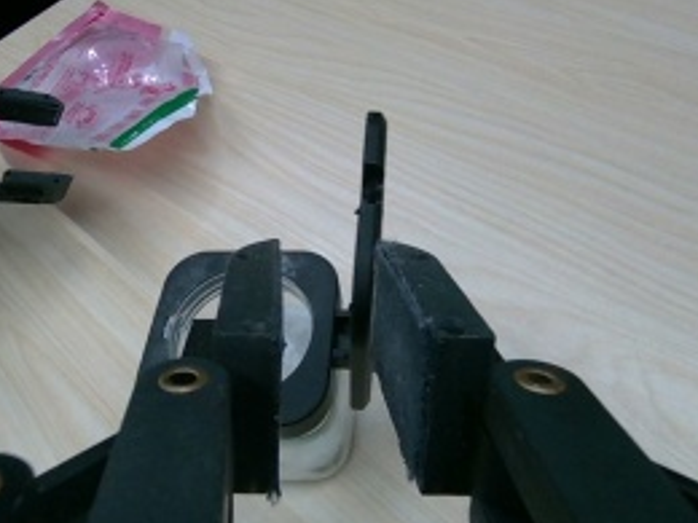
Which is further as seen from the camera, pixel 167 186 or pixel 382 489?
pixel 167 186

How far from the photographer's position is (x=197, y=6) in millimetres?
505

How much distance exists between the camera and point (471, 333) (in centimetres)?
7.7

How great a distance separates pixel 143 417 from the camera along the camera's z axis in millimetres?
62

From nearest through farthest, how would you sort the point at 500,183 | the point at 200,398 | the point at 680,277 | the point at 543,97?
the point at 200,398 < the point at 680,277 < the point at 500,183 < the point at 543,97

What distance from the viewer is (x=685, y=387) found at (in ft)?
0.91

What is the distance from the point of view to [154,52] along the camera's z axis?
401mm

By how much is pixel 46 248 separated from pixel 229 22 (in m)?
0.25

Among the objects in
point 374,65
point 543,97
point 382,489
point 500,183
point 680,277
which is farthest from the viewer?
point 374,65

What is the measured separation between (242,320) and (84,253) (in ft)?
1.04

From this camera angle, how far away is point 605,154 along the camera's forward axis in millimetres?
358

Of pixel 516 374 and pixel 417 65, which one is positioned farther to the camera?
pixel 417 65

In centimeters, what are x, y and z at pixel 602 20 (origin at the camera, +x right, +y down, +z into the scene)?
(17.6, -17.0, 42.8)

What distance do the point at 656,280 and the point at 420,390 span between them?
269mm

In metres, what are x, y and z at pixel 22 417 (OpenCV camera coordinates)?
(-0.176, 0.084, 0.296)

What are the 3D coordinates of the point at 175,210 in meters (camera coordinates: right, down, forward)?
(-0.113, -0.033, 0.368)

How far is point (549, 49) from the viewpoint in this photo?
41.6cm

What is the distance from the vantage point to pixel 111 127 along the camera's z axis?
36.1cm

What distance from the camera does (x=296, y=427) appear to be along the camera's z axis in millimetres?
199

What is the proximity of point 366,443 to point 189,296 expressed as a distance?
0.358ft

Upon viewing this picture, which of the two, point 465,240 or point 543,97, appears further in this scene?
point 543,97

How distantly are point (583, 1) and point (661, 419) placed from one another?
313 mm

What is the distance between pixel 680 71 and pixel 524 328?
0.22 metres
